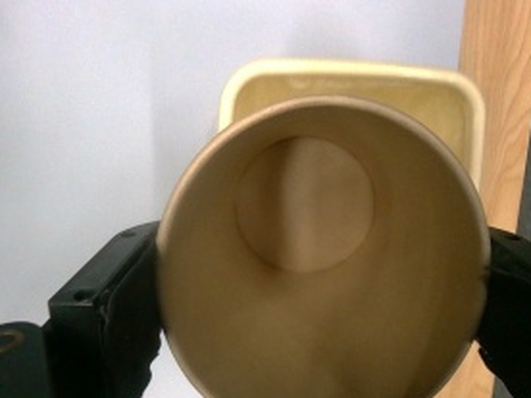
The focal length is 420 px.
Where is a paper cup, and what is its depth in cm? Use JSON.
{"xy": [324, 270], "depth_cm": 16.9}
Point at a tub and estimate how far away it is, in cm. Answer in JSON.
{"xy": [343, 85], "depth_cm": 25.2}
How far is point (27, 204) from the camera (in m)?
0.370
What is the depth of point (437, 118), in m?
0.279
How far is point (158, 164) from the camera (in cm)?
37.6
